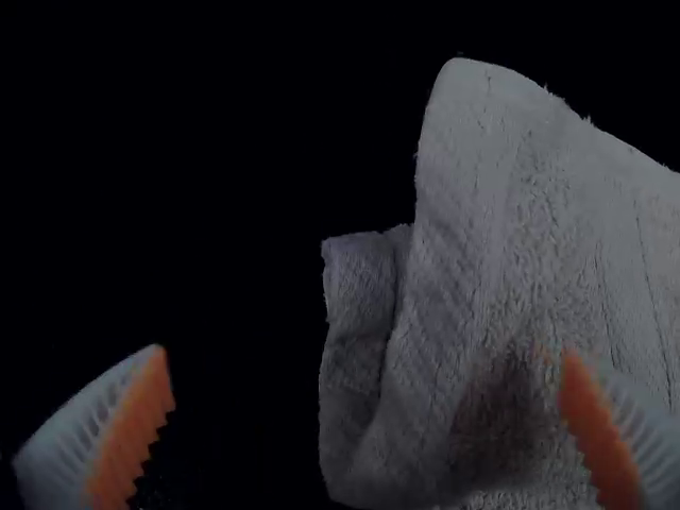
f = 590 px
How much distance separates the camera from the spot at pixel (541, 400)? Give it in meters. 0.144 meters
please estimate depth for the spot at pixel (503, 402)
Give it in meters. 0.144 meters
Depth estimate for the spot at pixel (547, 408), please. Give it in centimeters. 14.4 centimeters
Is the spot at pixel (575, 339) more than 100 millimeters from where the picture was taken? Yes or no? Yes
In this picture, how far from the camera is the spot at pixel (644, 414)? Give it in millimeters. 102 millimeters
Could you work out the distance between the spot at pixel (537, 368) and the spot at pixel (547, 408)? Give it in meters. 0.011 meters
